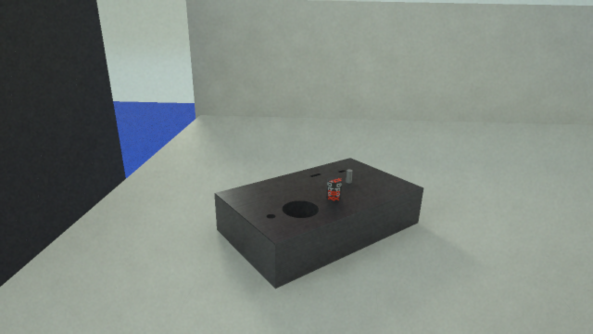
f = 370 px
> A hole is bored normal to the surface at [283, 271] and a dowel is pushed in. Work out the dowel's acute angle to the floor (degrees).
Approximately 0°.
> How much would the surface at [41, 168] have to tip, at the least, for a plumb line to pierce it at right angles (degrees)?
Approximately 90°.
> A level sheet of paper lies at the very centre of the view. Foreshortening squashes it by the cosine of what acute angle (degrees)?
Approximately 69°.
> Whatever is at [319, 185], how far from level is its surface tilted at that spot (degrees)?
Approximately 0°.
